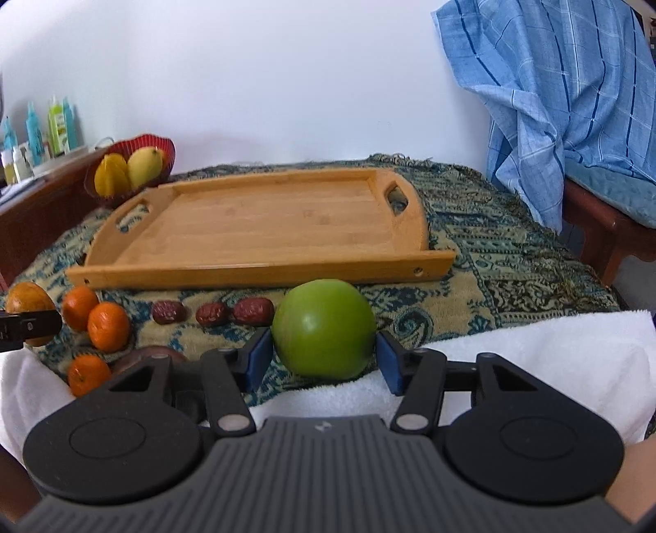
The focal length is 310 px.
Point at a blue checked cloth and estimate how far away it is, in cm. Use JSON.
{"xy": [559, 96], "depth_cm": 47.1}
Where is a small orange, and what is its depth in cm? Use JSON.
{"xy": [108, 326], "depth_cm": 18.7}
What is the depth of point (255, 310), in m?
0.209
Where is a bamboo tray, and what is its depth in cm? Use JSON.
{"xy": [299, 226], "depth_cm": 32.2}
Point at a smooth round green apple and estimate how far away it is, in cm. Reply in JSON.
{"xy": [324, 324], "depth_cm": 12.1}
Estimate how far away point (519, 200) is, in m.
0.434
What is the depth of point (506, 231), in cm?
32.8
